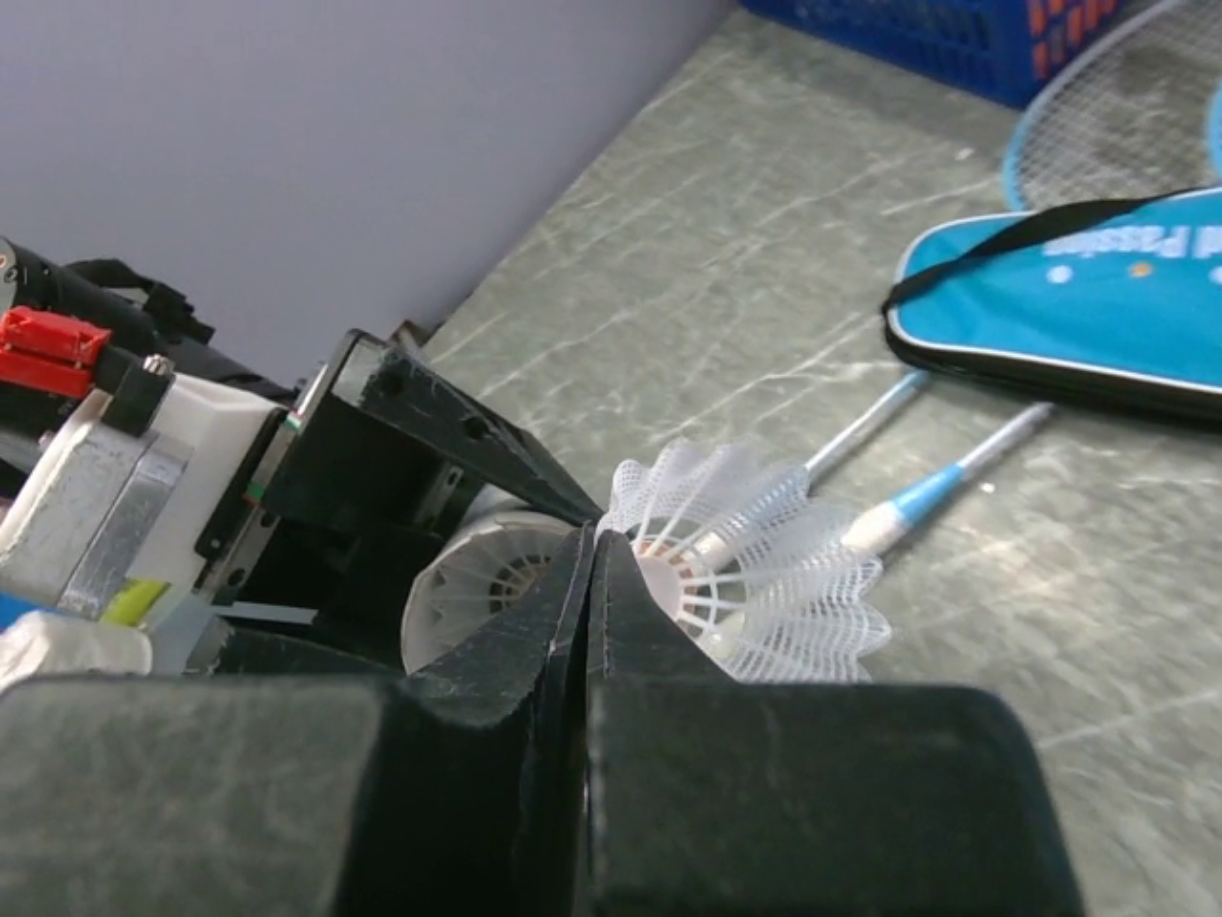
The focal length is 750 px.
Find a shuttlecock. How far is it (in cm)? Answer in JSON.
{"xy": [499, 554], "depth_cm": 21.7}
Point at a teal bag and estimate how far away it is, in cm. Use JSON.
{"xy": [1089, 304], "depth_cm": 41.4}
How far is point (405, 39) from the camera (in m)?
0.64
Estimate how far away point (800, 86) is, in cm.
65.1
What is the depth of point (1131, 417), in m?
0.42
